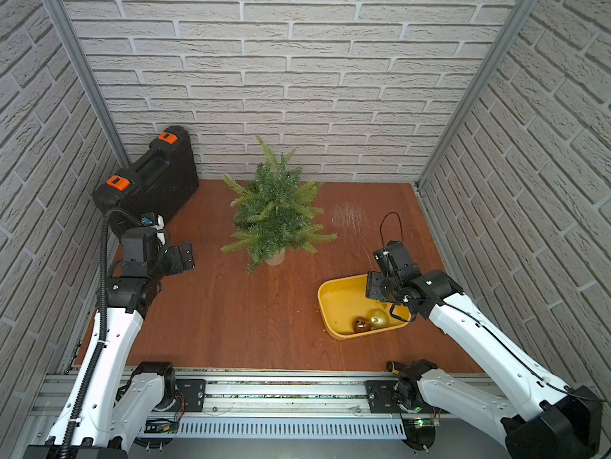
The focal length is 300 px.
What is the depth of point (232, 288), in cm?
94.4
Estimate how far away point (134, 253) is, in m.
0.553
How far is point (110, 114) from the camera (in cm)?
102.8
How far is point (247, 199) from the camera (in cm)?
78.9
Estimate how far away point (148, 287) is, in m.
0.528
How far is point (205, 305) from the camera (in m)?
0.909
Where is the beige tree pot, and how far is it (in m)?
(280, 257), 0.970 m
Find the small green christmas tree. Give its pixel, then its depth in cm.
(271, 215), 82.8 cm
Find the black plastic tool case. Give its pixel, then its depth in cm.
(159, 180), 93.5 cm
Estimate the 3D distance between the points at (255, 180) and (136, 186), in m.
0.343
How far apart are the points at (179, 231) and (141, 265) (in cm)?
53.4
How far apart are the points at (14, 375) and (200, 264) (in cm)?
51.2
